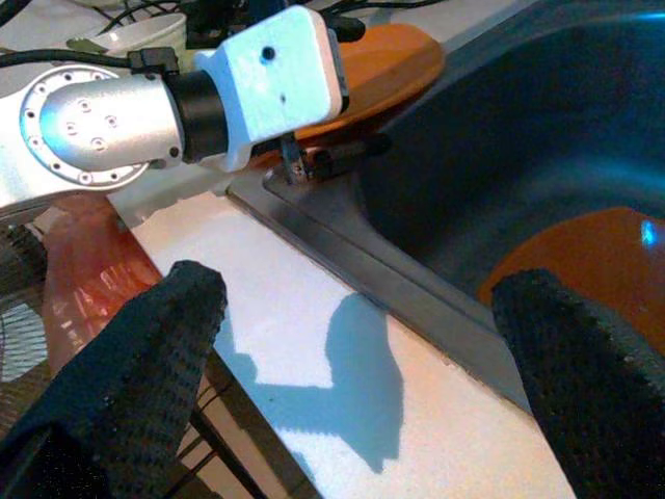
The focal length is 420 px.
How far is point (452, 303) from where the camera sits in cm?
18.6

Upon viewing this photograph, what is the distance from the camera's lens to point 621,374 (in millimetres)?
63

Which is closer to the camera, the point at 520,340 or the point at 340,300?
the point at 520,340

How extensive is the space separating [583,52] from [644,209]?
164 mm

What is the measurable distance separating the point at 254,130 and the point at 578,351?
17.9 centimetres

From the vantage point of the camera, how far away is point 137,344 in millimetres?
67

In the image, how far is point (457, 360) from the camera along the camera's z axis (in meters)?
0.16

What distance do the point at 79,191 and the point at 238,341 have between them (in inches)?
4.27

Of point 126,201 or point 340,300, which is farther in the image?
point 126,201

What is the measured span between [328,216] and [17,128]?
0.528 ft

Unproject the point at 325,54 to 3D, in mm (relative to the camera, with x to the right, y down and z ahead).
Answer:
(-2, -84, 185)

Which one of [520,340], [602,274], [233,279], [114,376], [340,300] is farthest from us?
[602,274]

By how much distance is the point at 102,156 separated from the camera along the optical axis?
205mm

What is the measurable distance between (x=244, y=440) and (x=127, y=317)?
101.0 cm

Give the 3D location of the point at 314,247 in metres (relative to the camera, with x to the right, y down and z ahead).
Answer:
(-0.010, 0.002, 0.237)

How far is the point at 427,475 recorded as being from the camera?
13.8 centimetres

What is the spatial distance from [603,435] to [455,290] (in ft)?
0.43

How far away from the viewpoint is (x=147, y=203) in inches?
13.01

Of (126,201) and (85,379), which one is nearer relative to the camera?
(85,379)

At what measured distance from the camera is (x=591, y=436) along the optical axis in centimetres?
6.9

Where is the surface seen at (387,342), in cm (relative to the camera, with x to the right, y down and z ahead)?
(2.4, 4.3, 18.0)

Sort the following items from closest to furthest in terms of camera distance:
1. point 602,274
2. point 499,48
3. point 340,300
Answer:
point 340,300 → point 602,274 → point 499,48

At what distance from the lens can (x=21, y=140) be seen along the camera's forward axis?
0.19 meters
